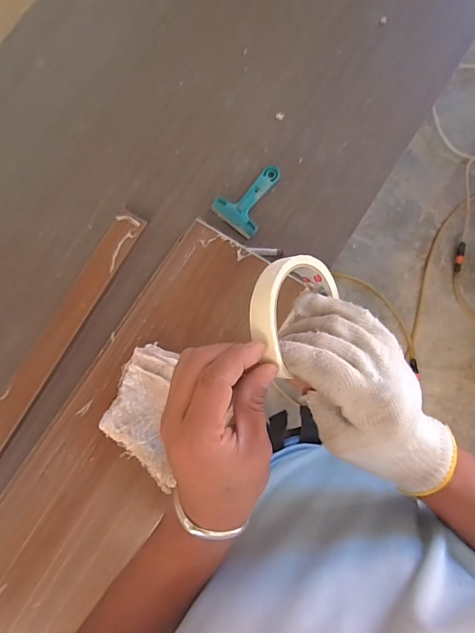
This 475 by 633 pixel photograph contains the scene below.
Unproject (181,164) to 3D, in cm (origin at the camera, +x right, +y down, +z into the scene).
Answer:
(-11.3, -30.5, 79.2)

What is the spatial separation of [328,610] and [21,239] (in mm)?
788

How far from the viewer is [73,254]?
772mm

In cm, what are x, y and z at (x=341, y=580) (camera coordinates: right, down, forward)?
(7.1, 18.0, 27.0)

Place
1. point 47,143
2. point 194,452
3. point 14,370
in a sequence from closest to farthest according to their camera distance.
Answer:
point 194,452
point 14,370
point 47,143

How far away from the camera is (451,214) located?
53.24 inches

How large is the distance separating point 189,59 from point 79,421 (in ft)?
2.393

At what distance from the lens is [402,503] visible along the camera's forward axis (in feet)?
1.159

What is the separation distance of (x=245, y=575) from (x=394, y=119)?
817 mm

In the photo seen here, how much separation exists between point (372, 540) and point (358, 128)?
2.424 feet

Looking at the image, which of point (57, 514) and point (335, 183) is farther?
point (335, 183)

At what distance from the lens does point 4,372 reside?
718mm

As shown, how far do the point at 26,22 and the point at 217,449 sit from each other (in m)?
1.022

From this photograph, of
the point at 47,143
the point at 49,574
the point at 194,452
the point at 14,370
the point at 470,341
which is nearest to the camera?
the point at 194,452

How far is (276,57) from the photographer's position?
0.804m

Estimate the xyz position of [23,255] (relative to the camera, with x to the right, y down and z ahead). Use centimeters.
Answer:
(-41.2, -11.8, 76.7)

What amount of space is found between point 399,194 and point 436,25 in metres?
0.642

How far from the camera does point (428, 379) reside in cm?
133.8

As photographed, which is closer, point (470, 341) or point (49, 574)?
point (49, 574)

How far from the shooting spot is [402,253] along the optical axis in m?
1.364

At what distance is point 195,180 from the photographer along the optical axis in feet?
2.557

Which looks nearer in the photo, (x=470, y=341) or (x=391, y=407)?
(x=391, y=407)

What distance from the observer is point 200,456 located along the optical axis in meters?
0.239
